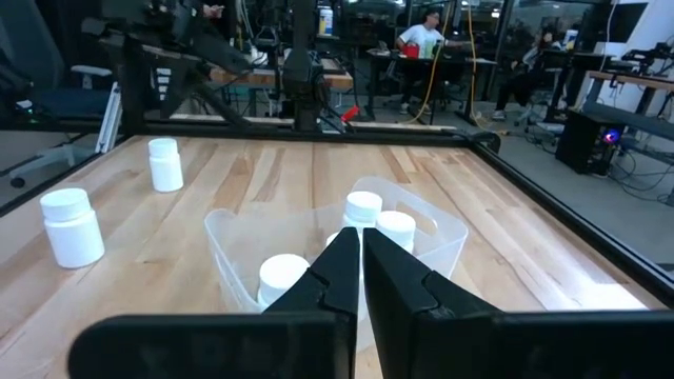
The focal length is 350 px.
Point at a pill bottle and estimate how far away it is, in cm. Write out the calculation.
Pixel: (396, 224)
Edge pixels: (380, 213), (413, 237)
Size in pixels = sqrt((413 - 380)^2 + (237 - 213)^2) = 41 px
Physical size ≈ 3.7 cm
Depth = focal length * physical size / size in pixels = 350 * 3.7 / 41 = 31.6 cm
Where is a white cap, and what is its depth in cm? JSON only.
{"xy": [64, 203], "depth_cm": 31.7}
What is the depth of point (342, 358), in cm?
3.6
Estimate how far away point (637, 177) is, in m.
3.198
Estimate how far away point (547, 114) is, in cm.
403.3
